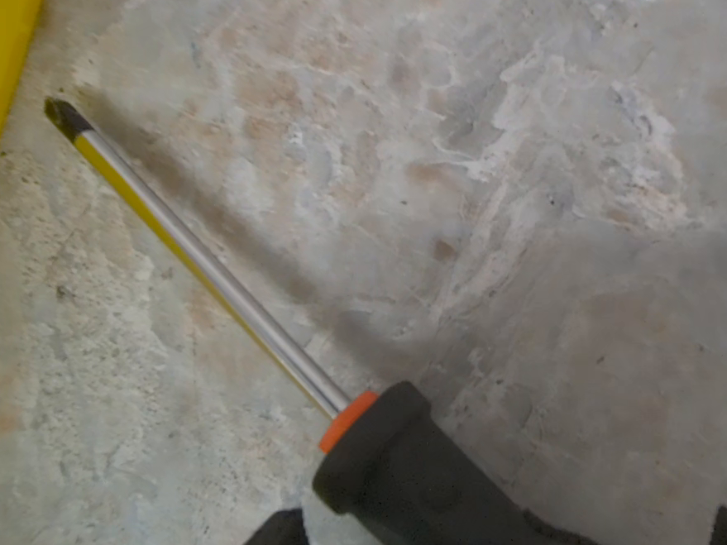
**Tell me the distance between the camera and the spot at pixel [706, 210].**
approximately 10.7 cm

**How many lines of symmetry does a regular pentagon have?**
Five

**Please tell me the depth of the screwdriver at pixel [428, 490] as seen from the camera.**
approximately 10.3 cm

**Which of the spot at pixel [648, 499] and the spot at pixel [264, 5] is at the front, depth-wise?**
the spot at pixel [648, 499]

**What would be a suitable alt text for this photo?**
A screwdriver with a dark handle lies diagonally on a mottled, stone-like surface.

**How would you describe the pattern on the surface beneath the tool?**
Mottled and stone-like, with pale streaks

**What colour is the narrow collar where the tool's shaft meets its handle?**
Orange

